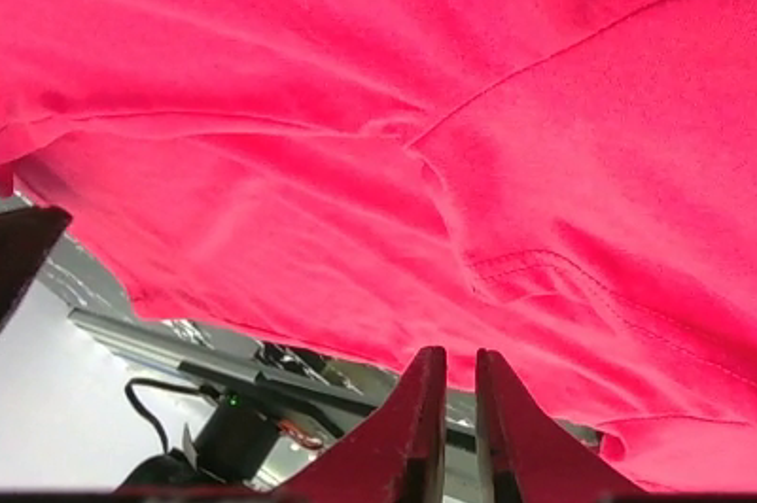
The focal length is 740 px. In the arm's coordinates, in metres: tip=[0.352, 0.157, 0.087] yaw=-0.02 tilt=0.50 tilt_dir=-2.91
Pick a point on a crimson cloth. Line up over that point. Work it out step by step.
Crimson cloth: at (668, 104)
Going straight down, the gripper lands at: (592, 134)
Offset right in the picture ≈ 0.017 m
Offset up in the picture ≈ 0.019 m
Picture right, in the arm's axes = (cos(yaw), sin(yaw)) = (cos(-0.02), sin(-0.02)) = (1.000, -0.020)
Picture up, in the arm's axes = (-sin(yaw), cos(yaw)) = (0.020, 1.000)
Move = offset right × picture right + offset up × picture up = 0.017 × (1.000, -0.020) + 0.019 × (0.020, 1.000) = (0.017, 0.019) m
Target = tip + move = (0.352, 0.157) + (0.017, 0.019) = (0.369, 0.176) m
Distance to move = √(0.017² + 0.019²) = 0.025 m
Lined up before moving (within 0.02 m)? 0.025 ≥ 0.02, so no
